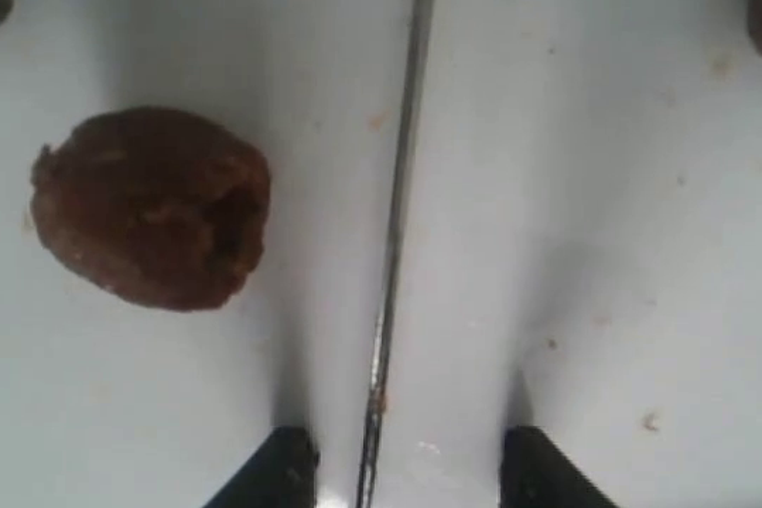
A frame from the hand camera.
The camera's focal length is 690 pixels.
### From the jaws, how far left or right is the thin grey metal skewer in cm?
Left: 0.6 centimeters.

